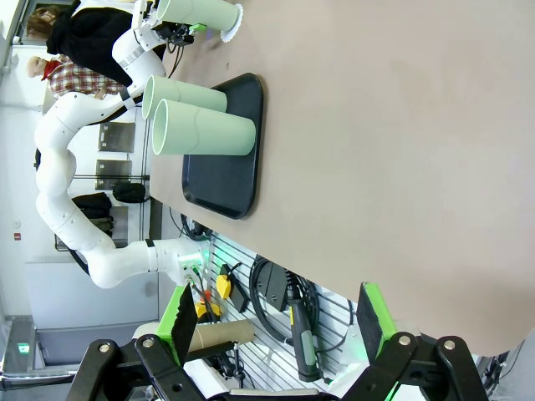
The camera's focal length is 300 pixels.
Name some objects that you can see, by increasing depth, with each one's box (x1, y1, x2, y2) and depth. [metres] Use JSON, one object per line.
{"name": "black power tool", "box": [286, 270, 321, 382], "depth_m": 0.565}
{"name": "black tray", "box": [182, 73, 263, 219], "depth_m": 0.590}
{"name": "brown cardboard tube", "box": [189, 320, 254, 352], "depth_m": 0.766}
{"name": "black backpack", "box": [112, 181, 149, 204], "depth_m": 3.857}

